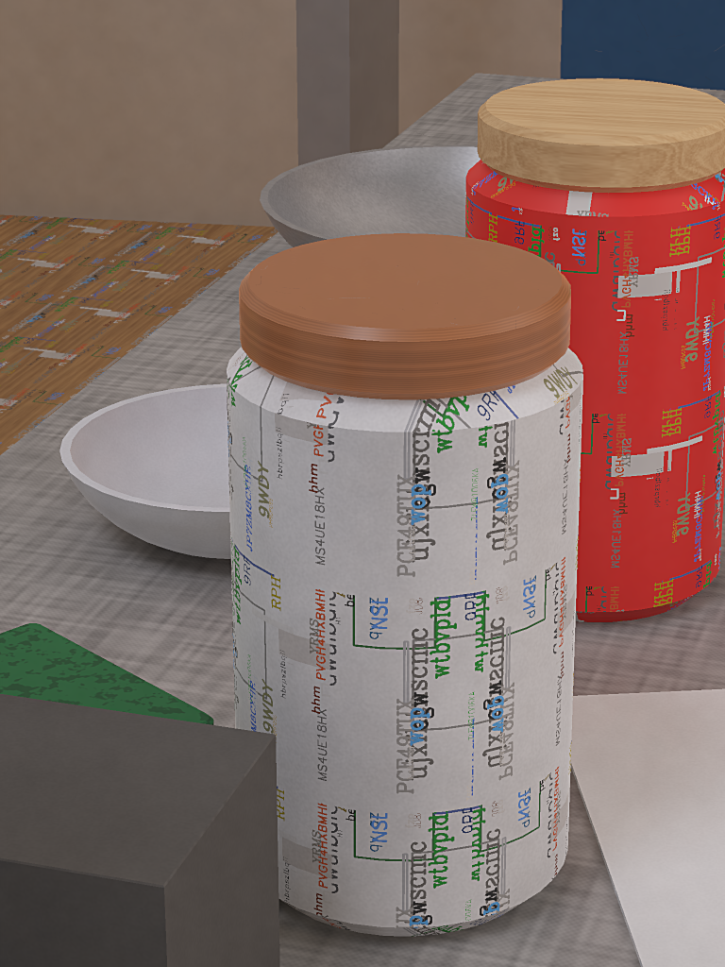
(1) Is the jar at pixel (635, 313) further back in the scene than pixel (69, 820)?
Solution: yes
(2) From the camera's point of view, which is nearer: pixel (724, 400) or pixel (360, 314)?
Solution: pixel (360, 314)
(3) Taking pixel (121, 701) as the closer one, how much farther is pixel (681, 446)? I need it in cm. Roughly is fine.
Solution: 10
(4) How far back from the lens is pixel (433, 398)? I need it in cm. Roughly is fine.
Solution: 50
